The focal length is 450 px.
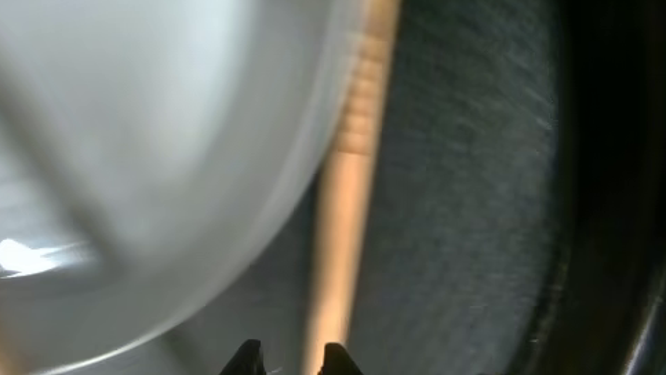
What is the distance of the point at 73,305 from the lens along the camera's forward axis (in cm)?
11.2

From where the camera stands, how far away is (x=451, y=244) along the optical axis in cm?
11.3

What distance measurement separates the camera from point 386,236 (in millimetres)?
112

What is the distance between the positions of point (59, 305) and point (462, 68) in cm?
11.5

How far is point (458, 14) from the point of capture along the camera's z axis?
9.0 cm

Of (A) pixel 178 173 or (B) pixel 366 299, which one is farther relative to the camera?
(B) pixel 366 299

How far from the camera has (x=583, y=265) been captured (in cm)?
10.6

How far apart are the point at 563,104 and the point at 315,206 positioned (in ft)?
0.181

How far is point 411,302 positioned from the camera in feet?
0.394

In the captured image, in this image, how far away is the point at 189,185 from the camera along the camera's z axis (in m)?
0.100

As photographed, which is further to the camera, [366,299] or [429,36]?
[366,299]

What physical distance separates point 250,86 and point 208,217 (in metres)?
0.032

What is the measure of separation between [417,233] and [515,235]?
0.023m

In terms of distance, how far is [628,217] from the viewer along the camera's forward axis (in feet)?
0.325

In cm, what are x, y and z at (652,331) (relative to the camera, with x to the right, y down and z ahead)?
(6.9, 3.1, 10.3)

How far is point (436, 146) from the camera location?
0.341 feet

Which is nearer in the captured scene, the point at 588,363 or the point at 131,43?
the point at 131,43

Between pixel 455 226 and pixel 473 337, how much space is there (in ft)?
0.113

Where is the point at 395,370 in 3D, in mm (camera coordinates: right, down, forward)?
(18, 53, 129)

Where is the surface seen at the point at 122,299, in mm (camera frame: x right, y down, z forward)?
(-54, 29, 109)

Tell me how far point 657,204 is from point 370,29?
6.7 cm
